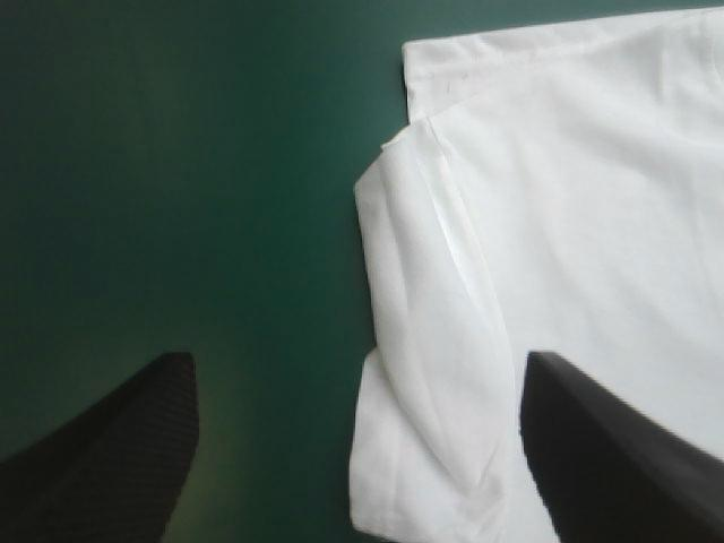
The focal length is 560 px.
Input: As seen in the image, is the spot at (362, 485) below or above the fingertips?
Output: In the image, the spot at (362, 485) is below the fingertips.
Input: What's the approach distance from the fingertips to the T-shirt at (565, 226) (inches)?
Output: Looks like 7.9 in.
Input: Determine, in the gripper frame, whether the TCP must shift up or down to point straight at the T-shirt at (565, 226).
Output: Go down.
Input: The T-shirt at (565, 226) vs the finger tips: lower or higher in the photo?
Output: The T-shirt at (565, 226) is higher in the photo.
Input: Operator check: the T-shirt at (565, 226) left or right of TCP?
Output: My answer: right.
